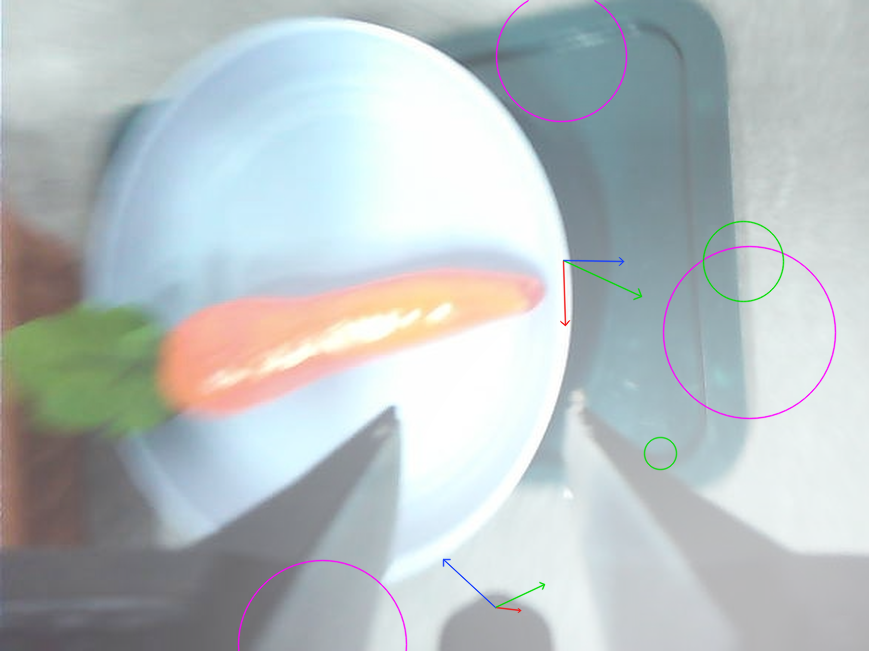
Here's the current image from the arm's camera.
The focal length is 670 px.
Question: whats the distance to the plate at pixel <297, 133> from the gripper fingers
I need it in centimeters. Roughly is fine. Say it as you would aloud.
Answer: Eighteen centimetres

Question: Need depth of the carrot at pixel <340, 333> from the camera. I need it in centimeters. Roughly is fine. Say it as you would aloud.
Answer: Twenty-two centimetres

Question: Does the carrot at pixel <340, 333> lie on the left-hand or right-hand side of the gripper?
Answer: Left

